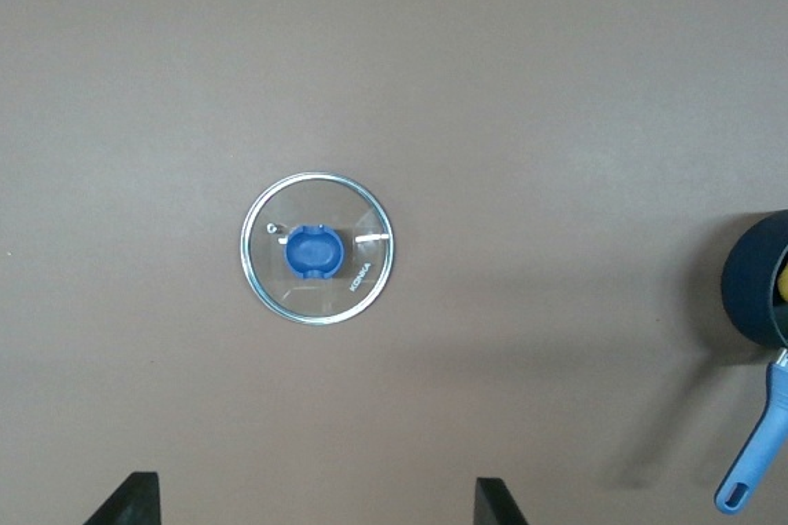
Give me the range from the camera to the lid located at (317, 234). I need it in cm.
56.0 cm

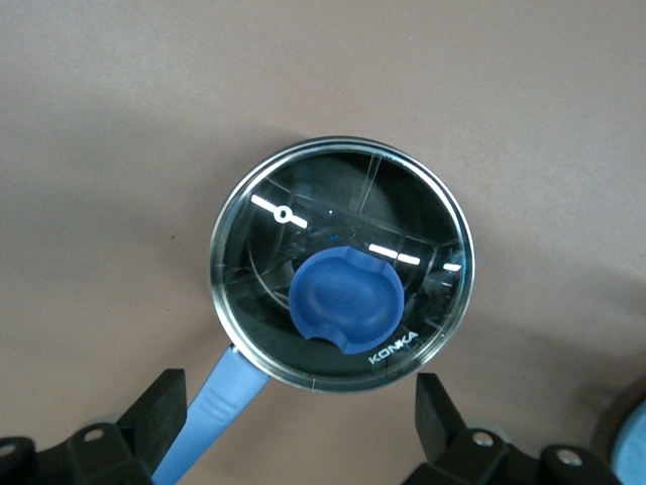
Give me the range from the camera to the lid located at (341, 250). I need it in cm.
20.8 cm

